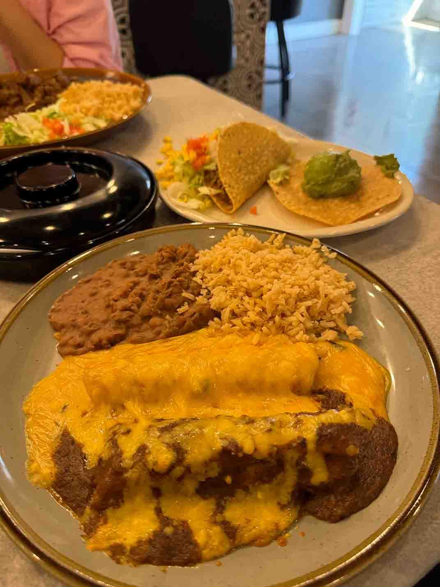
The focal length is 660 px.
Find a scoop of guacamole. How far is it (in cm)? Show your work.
Position in the image: (331, 175)
Edges: (302, 181), (360, 169)
Size in the image = sqrt((360 - 302)^2 + (181 - 169)^2) = 59 px
Real size ≈ 5.7 cm
Distance = focal length * real size / size in the image = 660 * 5.7 / 59 = 63.8 cm
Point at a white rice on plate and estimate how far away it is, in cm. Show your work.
Position in the image: (275, 288)
Edges: (192, 267), (350, 309)
Size in the image = sqrt((350 - 192)^2 + (309 - 267)^2) = 163 px
Real size ≈ 12.6 cm
Distance = focal length * real size / size in the image = 660 * 12.6 / 163 = 51.0 cm
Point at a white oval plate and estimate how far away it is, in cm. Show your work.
Position in the image: (290, 219)
Edges: (169, 206), (413, 194)
Size in the image = sqrt((413 - 169)^2 + (206 - 194)^2) = 244 px
Real size ≈ 23.6 cm
Distance = focal length * real size / size in the image = 660 * 23.6 / 244 = 63.8 cm
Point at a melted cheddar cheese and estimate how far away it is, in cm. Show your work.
Position in the image: (220, 421)
Edges: (29, 451), (384, 404)
Size in the image = sqrt((384 - 29)^2 + (451 - 404)^2) = 358 px
Real size ≈ 23.6 cm
Distance = focal length * real size / size in the image = 660 * 23.6 / 358 = 43.5 cm
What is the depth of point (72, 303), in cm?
51.9
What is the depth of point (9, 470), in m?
0.417
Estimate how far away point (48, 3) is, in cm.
90.5
